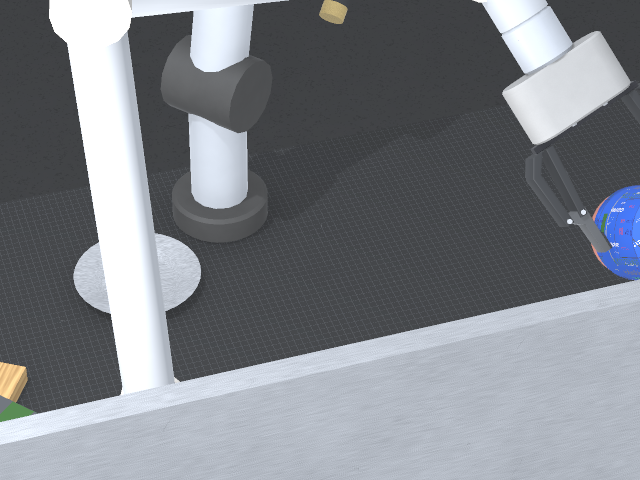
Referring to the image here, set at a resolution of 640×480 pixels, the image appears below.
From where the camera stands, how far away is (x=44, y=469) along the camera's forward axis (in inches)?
49.09

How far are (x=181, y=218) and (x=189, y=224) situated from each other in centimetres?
1.3

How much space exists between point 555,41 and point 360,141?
2.287 ft

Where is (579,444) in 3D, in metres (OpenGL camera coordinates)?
(0.195, -0.154, -1.415)

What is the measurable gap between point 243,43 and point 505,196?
0.399 meters

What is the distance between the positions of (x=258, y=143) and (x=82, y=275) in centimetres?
124.8

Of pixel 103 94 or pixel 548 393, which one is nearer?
pixel 548 393

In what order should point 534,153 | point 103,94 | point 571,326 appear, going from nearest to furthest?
point 571,326, point 103,94, point 534,153

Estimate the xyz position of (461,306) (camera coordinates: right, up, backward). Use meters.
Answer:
(0.157, -0.074, -2.091)

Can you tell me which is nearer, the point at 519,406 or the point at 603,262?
the point at 519,406

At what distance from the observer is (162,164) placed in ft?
10.742

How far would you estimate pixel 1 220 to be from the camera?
219.3 centimetres

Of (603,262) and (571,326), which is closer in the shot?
(571,326)

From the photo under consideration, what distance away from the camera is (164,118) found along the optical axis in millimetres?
3375

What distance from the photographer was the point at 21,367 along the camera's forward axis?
6.500 feet

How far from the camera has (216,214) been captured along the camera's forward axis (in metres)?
2.152

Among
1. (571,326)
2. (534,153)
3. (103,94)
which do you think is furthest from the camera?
(534,153)

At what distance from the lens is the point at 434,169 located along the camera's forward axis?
2276 millimetres

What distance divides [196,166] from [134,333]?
48.5 centimetres

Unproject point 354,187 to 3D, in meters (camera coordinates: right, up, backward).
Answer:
(0.041, 0.063, -2.248)

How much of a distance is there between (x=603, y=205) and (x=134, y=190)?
43.6 centimetres

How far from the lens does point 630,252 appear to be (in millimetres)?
1635

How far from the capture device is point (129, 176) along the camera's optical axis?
1.566m
